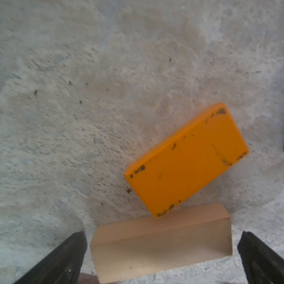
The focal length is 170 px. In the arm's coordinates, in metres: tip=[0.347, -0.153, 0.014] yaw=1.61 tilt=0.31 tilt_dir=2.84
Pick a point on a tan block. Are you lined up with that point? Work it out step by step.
Tan block: at (164, 247)
Going straight down, the gripper lands at: (161, 242)
Error right in the picture ≈ 0.001 m
Error up in the picture ≈ 0.002 m
Picture right, in the arm's axes = (cos(yaw), sin(yaw)) = (cos(1.61), sin(1.61)) = (-0.039, 0.999)
Picture up, in the arm's axes = (-sin(yaw), cos(yaw)) = (-0.999, -0.039)
Move = error right · picture right + error up · picture up = 0.001 · (-0.039, 0.999) + 0.002 · (-0.999, -0.039) = (-0.002, 0.001) m
New position = tip + move = (0.347, -0.153) + (-0.002, 0.001) = (0.345, -0.152) m
Length of the move = √((-0.002)² + 0.001²) = 0.002 m
Lined up (within 0.02 m)? 0.002 < 0.02, so yes
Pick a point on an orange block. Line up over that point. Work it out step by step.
Orange block: at (186, 160)
Going straight down, the gripper lands at: (161, 242)
Error right in the picture ≈ 0.012 m
Error up in the picture ≈ 0.046 m
Picture right, in the arm's axes = (cos(yaw), sin(yaw)) = (cos(1.61), sin(1.61)) = (-0.039, 0.999)
Picture up, in the arm's axes = (-sin(yaw), cos(yaw)) = (-0.999, -0.039)
Move = error right · picture right + error up · picture up = 0.012 · (-0.039, 0.999) + 0.046 · (-0.999, -0.039) = (-0.046, 0.010) m
New position = tip + move = (0.347, -0.153) + (-0.046, 0.010) = (0.301, -0.143) m
Length of the move = √((-0.046)² + 0.010²) = 0.047 m
Lined up before moving (within 0.02 m)? 0.047 ≥ 0.02, so no
